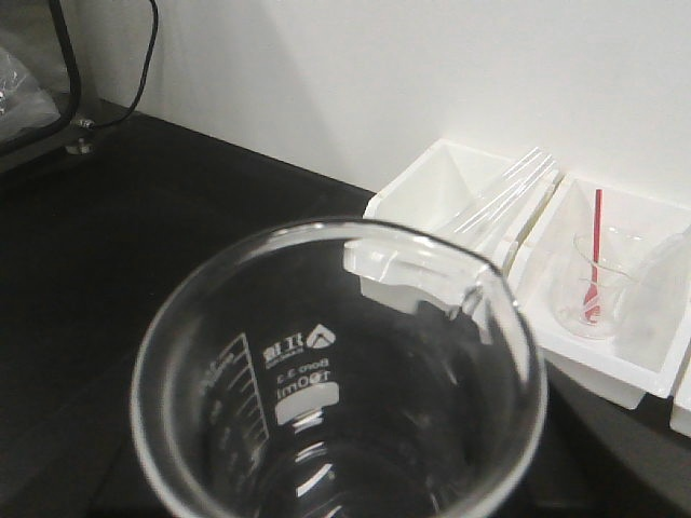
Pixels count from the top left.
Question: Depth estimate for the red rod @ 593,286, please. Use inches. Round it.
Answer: 24

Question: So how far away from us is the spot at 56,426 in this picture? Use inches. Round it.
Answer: 19

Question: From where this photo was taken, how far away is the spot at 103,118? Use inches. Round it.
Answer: 35

